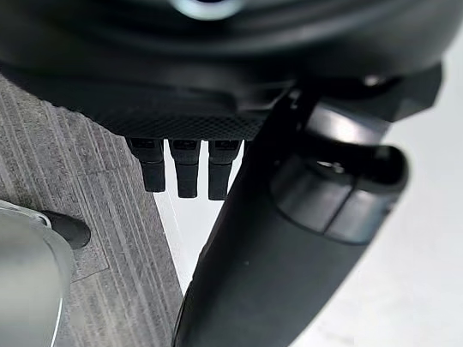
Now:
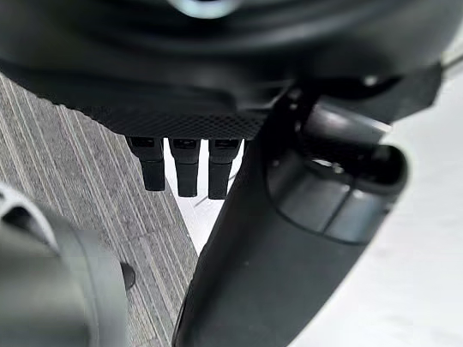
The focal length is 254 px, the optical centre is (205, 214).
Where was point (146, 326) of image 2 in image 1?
[99, 258]
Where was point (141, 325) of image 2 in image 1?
[95, 256]
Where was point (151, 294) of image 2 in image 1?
[106, 228]
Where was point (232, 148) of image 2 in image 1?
on the gripper
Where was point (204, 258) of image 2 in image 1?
on the gripper
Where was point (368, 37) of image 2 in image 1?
on the gripper
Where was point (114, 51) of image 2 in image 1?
on the gripper
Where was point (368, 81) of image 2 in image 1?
on the gripper
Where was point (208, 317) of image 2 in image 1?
on the gripper
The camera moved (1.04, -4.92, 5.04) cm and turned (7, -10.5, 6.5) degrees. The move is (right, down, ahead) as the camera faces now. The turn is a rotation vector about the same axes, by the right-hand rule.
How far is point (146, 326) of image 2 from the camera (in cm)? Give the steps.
Same point in image 1: (99, 258)
Lens distortion: small
Corrected for the turn = (99, 258) rotated by (-7, 10.5, -6.5) degrees = (155, 296)
Parallax in y = 296 - 326 = -30 px
Pixels from centre = 296 - 214 = 82 px
Depth = (focal length * move down - pixels from centre * move ahead) / parallax = (254 * (-4.92) - 82 * 5.04) / (-30) = (-1249.68 - 413.28) / (-30) = -1662.96 / (-30) = 55.4 cm
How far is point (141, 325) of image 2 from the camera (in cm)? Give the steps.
Same point in image 1: (95, 256)
Lens distortion: small
Corrected for the turn = (95, 256) rotated by (-7, 10.5, -6.5) degrees = (151, 295)
Parallax in y = 295 - 325 = -30 px
Pixels from centre = 295 - 214 = 81 px
Depth = (focal length * move down - pixels from centre * move ahead) / parallax = (254 * (-4.92) - 81 * 5.04) / (-30) = (-1249.68 - 408.24) / (-30) = -1657.92 / (-30) = 55.3 cm
